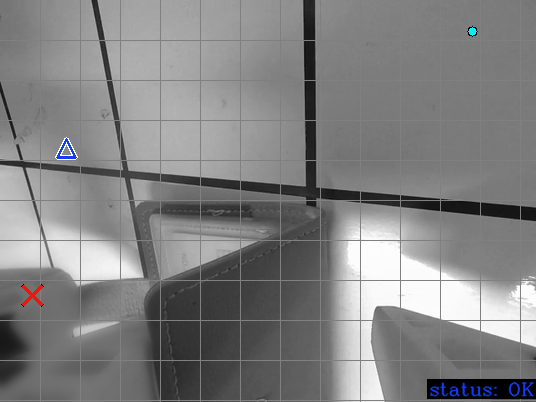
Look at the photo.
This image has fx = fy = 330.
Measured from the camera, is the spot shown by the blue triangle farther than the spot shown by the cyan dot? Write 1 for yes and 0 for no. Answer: 1
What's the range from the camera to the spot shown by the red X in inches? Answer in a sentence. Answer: The distance between the lens and the spot shown by the red X is 5.0 in.
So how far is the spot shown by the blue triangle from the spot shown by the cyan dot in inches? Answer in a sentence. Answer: The spot shown by the blue triangle and the spot shown by the cyan dot are 7.7 in apart.
